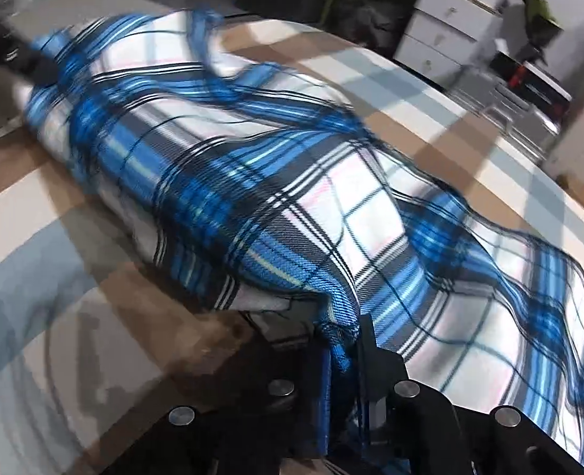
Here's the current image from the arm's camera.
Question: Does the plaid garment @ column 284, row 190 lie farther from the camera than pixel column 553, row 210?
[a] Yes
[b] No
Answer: [b] No

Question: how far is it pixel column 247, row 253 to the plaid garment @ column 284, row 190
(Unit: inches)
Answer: 0.9 in

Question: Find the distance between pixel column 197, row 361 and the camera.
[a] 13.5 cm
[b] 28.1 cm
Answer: [a] 13.5 cm

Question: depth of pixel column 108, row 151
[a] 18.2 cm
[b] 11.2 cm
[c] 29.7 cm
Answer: [b] 11.2 cm

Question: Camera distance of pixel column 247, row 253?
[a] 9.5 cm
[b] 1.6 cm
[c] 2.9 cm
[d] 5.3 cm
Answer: [a] 9.5 cm

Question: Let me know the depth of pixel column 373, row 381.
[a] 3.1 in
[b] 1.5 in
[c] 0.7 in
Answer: [a] 3.1 in

